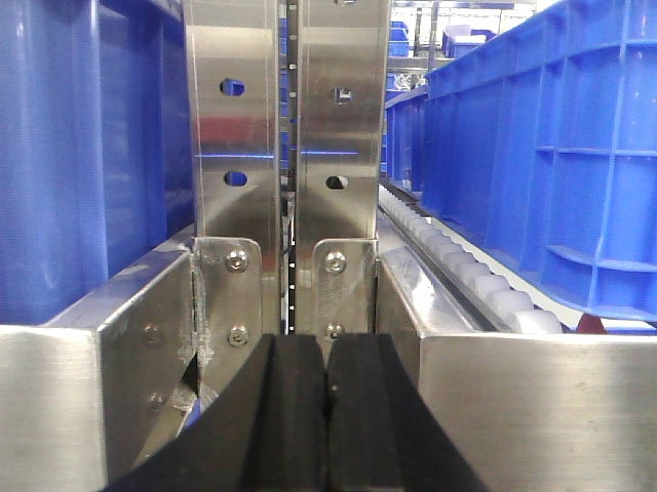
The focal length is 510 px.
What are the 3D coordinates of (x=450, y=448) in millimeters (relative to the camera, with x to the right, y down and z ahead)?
(19, 32, 72)

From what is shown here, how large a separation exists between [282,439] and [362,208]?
0.711 ft

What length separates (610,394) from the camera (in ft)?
0.562

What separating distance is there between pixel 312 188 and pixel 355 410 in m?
0.199

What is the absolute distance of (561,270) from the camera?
0.265 metres

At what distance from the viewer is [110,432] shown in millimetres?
175

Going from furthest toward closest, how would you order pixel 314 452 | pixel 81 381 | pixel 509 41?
pixel 509 41
pixel 81 381
pixel 314 452

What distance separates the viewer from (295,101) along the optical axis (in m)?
0.261

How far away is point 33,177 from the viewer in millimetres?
214

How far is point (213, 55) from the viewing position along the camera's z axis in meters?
0.255

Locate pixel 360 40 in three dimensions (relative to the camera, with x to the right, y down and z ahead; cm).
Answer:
(2.2, -9.2, 25.6)

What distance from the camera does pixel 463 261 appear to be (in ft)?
1.573

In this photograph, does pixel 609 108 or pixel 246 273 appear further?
pixel 246 273

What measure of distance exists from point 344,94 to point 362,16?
0.038m

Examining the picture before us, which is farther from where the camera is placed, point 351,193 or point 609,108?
point 351,193

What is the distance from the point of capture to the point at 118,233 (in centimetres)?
27.8

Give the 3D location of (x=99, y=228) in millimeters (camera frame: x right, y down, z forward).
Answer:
(-109, 2, 257)

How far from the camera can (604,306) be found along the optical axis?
0.245m

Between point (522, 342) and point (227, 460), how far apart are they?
13.1 cm

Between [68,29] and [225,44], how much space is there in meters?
0.069

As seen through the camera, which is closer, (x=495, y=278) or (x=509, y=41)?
(x=509, y=41)

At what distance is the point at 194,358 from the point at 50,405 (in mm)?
143

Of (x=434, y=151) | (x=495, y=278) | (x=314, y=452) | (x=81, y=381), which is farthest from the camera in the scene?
(x=434, y=151)
